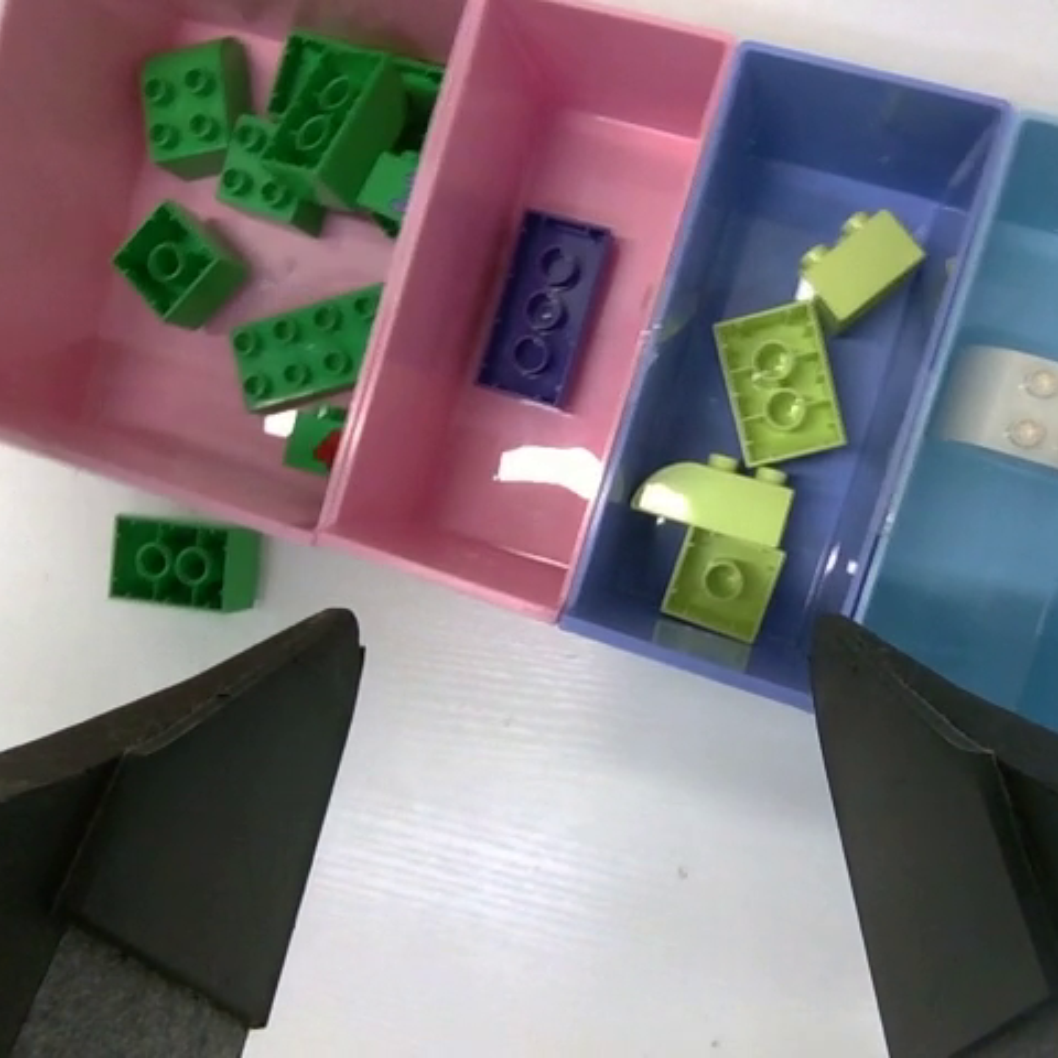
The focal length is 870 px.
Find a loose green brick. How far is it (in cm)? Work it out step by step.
Pixel: (184, 563)
Edges: (113, 556), (260, 572)
Apparent size = √((260 - 113)² + (572 - 556)²) = 148 px
Real size ≈ 5.3 cm
Distance from the camera = focal length · real size / apparent size = 870 · 5.3 / 148 = 31.2 cm
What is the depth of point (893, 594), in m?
0.292
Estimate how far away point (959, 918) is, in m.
0.085
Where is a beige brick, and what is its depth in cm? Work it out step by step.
Pixel: (1037, 411)
Edges: (1015, 457), (1042, 357)
Apparent size = √((1042 - 1015)² + (457 - 357)²) = 104 px
Real size ≈ 3.2 cm
Distance from the camera = focal length · real size / apparent size = 870 · 3.2 / 104 = 26.8 cm
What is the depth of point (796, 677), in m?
0.243
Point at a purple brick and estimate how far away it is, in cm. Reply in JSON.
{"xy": [545, 300], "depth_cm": 29.8}
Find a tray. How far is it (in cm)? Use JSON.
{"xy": [444, 569], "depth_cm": 24.7}
